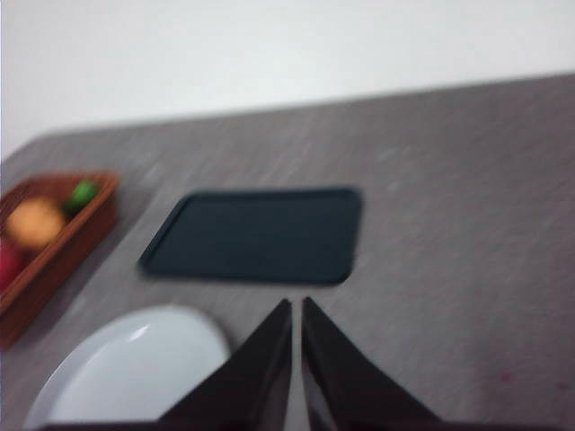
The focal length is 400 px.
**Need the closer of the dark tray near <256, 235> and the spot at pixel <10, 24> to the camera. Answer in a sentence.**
The nearer one is the dark tray near <256, 235>.

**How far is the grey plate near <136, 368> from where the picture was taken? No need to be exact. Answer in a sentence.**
It's roughly 39 cm from the lens.

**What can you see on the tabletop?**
A white plate, a dark tray, and a brown container of colorful produce-like items

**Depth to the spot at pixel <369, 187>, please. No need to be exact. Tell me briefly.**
Estimated at 53 cm.

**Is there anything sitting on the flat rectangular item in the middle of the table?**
No, it looks empty.

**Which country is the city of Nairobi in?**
Nairobi is in Kenya.

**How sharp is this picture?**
Rather blurry and low resolution

